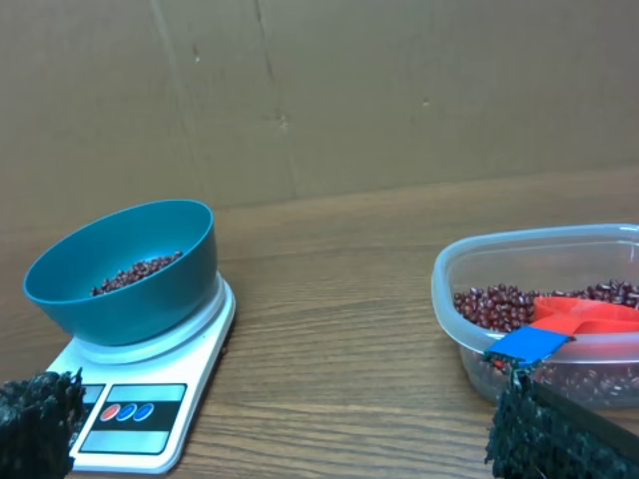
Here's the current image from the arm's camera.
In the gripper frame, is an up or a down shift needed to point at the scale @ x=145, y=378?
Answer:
down
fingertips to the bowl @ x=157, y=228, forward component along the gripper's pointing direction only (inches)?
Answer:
13.4
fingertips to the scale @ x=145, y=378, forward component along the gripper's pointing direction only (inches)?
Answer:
7.5
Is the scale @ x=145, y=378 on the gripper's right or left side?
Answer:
left
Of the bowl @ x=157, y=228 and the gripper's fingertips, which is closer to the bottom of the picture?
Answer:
the gripper's fingertips
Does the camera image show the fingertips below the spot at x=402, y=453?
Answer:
no
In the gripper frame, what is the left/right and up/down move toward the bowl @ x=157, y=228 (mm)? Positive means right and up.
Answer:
-142, -106
